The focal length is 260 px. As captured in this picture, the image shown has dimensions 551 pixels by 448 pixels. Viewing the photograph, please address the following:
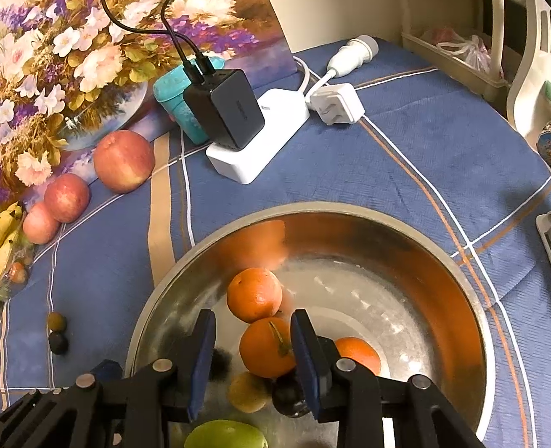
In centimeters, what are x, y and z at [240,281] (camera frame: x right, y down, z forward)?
(-2.1, 3.5, 15.6)

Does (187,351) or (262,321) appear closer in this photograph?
(187,351)

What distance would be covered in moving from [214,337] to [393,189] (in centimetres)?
17.1

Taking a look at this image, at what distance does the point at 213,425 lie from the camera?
113 mm

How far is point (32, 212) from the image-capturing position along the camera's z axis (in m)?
0.269

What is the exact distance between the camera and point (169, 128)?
0.336 m

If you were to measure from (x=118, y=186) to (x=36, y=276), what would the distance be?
228 millimetres

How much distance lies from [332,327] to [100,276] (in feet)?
0.770

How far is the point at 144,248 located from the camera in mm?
223

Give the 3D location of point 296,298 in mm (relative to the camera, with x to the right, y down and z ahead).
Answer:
(15, 50, 170)

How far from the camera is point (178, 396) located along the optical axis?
60 mm

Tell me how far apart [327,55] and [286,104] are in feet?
0.643

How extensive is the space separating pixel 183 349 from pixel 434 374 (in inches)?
5.72

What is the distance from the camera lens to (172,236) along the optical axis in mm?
217

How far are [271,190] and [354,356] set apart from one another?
0.152 meters

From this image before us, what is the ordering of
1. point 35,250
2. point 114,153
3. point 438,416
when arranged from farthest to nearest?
1. point 35,250
2. point 114,153
3. point 438,416

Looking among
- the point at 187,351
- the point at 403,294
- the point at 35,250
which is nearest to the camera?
the point at 187,351

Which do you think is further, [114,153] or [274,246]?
[114,153]

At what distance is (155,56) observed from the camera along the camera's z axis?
10.19 inches

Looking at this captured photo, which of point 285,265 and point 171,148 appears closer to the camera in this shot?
point 285,265

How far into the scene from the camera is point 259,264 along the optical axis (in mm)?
183

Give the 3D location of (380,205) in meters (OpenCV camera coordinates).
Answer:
(0.082, -0.015, 0.188)

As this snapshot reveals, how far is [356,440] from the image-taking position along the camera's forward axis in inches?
1.66
